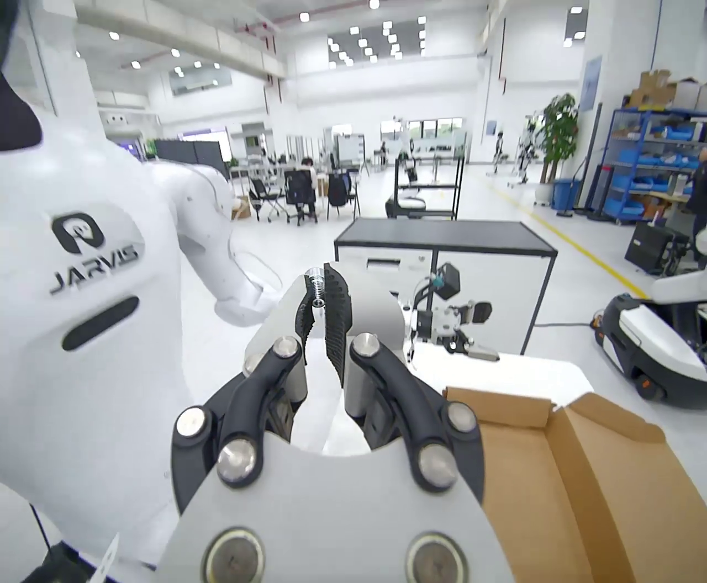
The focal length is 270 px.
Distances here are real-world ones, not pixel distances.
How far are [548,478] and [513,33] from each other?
25.511 ft

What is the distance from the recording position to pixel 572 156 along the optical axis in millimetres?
3748

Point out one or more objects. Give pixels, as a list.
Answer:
- small silver bolt (315, 285)

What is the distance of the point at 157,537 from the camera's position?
31.3 cm

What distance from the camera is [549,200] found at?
4.190 m

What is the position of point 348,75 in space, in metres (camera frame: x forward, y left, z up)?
(5.961, -0.254, 4.725)

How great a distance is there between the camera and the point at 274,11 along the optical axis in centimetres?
546.3

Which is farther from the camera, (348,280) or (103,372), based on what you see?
(103,372)

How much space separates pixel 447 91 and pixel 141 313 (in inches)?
296.57

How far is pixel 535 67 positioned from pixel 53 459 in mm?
7808

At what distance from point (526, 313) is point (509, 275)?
0.567 ft

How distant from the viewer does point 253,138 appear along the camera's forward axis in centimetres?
606.5

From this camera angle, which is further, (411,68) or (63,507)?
(411,68)

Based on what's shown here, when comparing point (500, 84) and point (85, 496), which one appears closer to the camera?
point (85, 496)

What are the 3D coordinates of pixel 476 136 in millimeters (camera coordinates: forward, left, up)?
(6027, -3273, 3394)

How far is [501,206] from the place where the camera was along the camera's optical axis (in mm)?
4470

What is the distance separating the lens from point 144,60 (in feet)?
16.219

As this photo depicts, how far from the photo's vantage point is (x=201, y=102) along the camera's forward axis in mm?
5614
